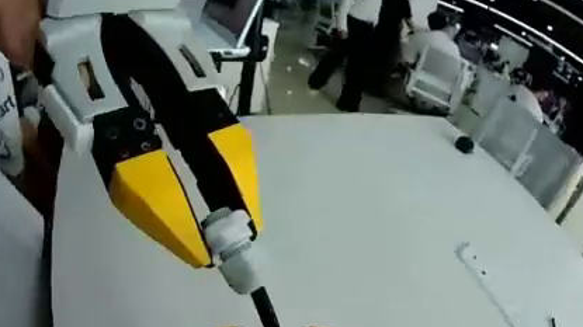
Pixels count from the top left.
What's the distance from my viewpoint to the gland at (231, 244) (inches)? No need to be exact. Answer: The camera is 4 in from the gland at (231, 244).
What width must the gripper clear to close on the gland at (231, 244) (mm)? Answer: Something like 16 mm.
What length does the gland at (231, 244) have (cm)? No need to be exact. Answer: About 4 cm, I think.
